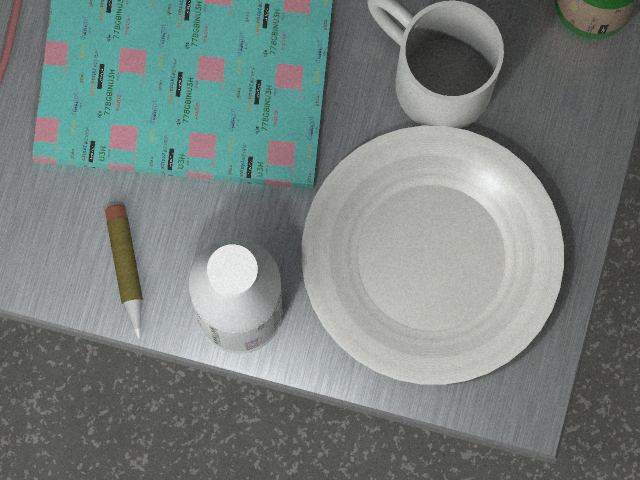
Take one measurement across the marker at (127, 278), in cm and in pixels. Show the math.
True size ≈ 9.0 cm
Opposite edges: (114, 205), (139, 338)
Size in pixels = √((139 - 114)² + (338 - 205)²) = 135 px
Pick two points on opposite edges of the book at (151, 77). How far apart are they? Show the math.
True size ≈ 18.7 cm
Opposite edges: (43, 67), (322, 95)
Size in pixels = √((322 - 43)² + (95 - 67)²) = 280 px
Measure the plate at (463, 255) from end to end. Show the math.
True size ≈ 17.2 cm
Opposite edges: (302, 255), (563, 255)
Size in pixels = 563 - 302 = 261 px
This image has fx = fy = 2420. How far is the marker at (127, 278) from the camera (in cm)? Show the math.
Depth = focal length × true size / size in pixels = 2420 × 9.0 / 135 = 161.3 cm
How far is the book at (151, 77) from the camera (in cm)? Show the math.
Depth = focal length × true size / size in pixels = 2420 × 18.7 / 280 = 161.6 cm
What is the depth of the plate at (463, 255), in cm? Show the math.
Depth = focal length × true size / size in pixels = 2420 × 17.2 / 261 = 159.5 cm
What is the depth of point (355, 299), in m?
1.60
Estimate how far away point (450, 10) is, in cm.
156.2
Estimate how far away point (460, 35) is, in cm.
161.8
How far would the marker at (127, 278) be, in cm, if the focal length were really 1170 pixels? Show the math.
Depth = focal length × true size / size in pixels = 1170 × 9.0 / 135 = 78.0 cm
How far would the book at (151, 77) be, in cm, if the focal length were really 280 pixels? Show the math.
Depth = focal length × true size / size in pixels = 280 × 18.7 / 280 = 18.7 cm
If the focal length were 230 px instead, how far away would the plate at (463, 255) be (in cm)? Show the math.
Depth = focal length × true size / size in pixels = 230 × 17.2 / 261 = 15.2 cm
